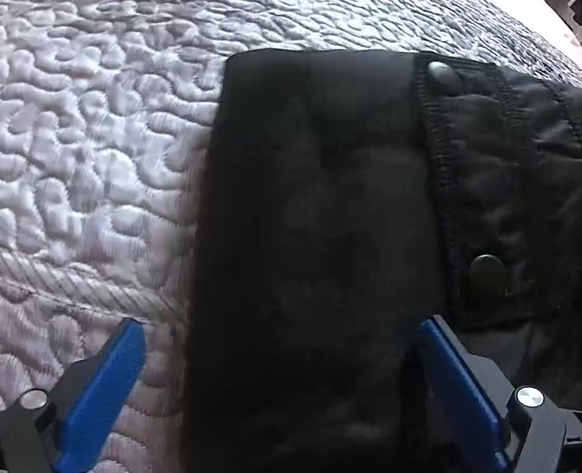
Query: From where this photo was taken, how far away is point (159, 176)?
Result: It's roughly 195 mm from the lens.
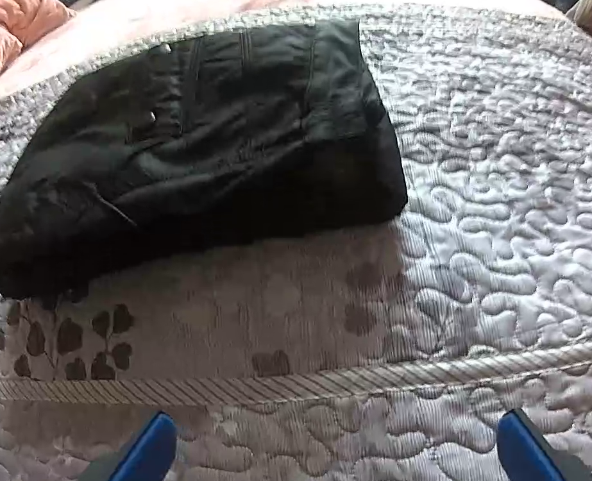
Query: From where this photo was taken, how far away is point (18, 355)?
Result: It's roughly 266 mm from the lens.
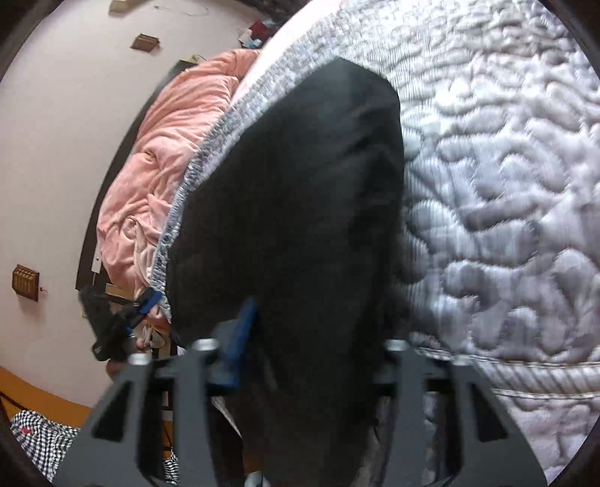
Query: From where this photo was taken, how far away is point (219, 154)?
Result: It's roughly 557 mm from the lens.
